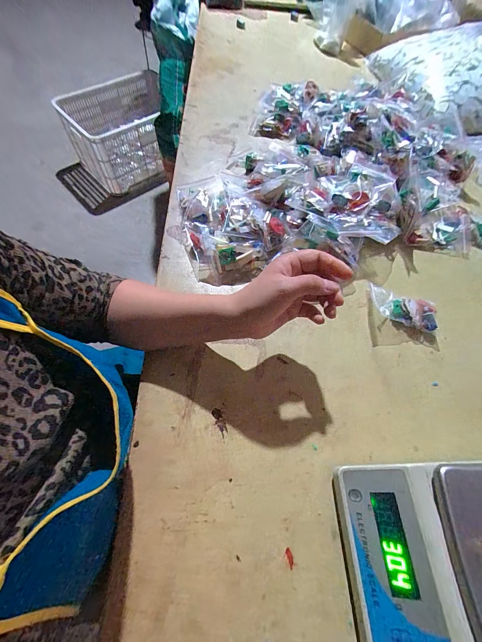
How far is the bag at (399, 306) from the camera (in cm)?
43.8
